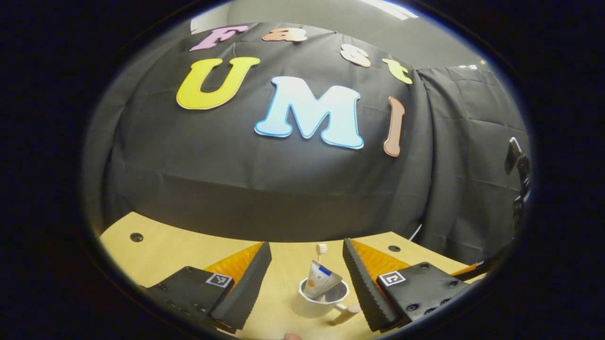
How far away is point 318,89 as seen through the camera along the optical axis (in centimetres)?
52.4

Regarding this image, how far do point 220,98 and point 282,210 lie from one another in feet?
1.72

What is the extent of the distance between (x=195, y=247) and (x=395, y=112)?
1055 millimetres

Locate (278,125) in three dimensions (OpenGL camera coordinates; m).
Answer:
(-0.089, 0.189, -0.490)

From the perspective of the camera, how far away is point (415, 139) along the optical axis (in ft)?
2.32

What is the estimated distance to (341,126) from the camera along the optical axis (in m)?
0.55

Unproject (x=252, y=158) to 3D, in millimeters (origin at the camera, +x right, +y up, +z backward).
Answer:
(-169, 57, -470)

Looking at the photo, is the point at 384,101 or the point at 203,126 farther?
the point at 384,101

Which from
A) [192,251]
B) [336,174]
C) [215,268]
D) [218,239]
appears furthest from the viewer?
[336,174]

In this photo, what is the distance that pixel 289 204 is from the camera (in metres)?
0.51

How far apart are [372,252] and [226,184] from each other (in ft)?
1.52

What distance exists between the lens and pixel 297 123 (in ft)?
1.68

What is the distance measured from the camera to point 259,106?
47.0 centimetres

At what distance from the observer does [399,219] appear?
0.70m

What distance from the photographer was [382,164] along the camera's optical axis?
63.0cm

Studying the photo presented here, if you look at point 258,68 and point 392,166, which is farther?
point 392,166

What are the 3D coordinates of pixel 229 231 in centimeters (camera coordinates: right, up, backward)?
(-25.9, -22.9, -44.8)

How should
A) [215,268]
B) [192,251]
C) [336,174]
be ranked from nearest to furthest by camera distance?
[215,268]
[192,251]
[336,174]

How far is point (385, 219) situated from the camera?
66.8cm

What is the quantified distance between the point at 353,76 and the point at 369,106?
0.20 meters

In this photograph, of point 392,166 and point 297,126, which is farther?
point 392,166

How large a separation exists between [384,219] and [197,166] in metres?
0.86

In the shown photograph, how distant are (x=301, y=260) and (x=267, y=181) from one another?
30.5 centimetres
